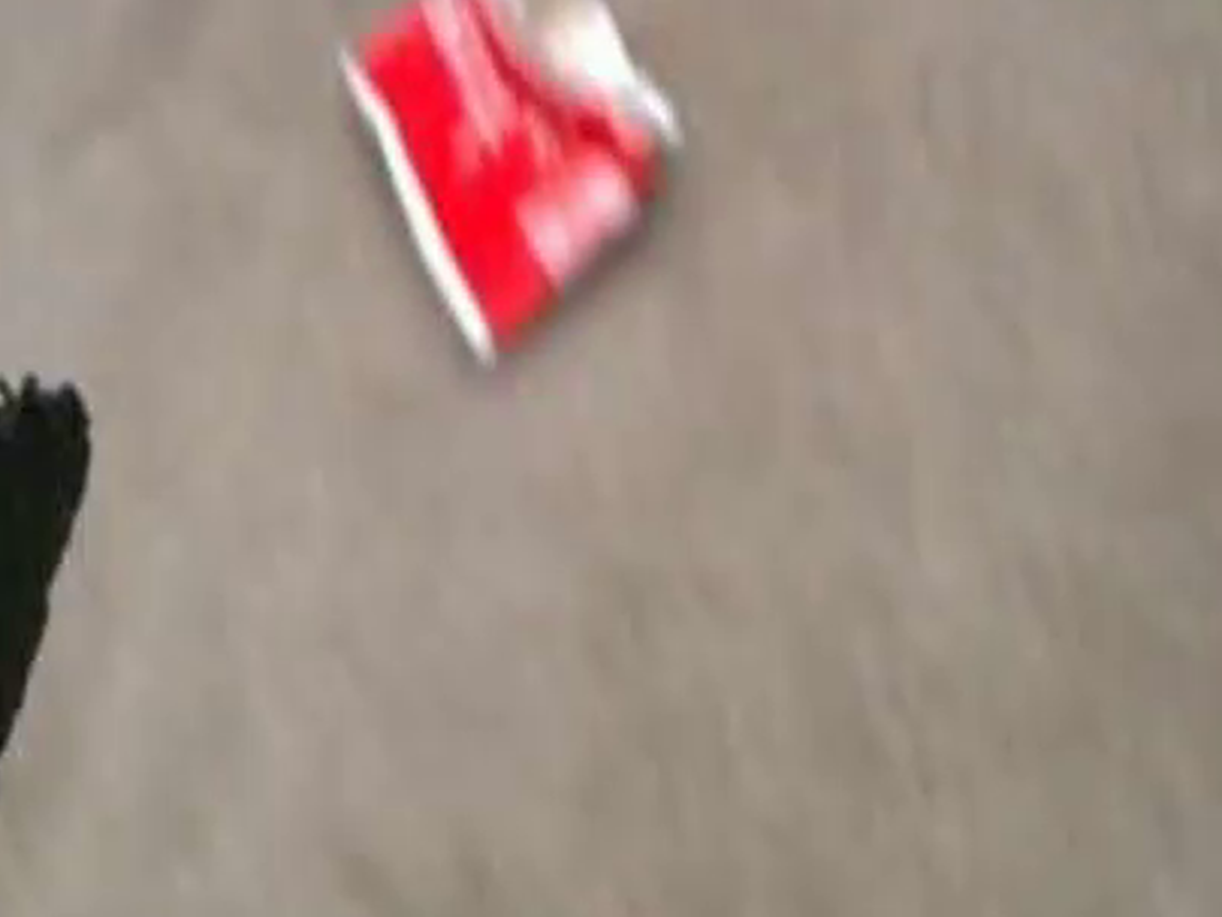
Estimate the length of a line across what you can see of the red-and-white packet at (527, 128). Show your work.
Real size ≈ 10.2 cm
Edges: (403, 209), (633, 60)
Size in the image = sqrt((633 - 403)^2 + (209 - 60)^2) = 274 px
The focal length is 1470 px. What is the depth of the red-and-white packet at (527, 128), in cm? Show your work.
Depth = focal length * real size / size in the image = 1470 * 10.2 / 274 = 54.7 cm
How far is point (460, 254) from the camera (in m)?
0.531
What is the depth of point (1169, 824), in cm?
36.8
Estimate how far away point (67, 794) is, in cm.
45.0
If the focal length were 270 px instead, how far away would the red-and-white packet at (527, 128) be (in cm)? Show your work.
Depth = focal length * real size / size in the image = 270 * 10.2 / 274 = 10.1 cm
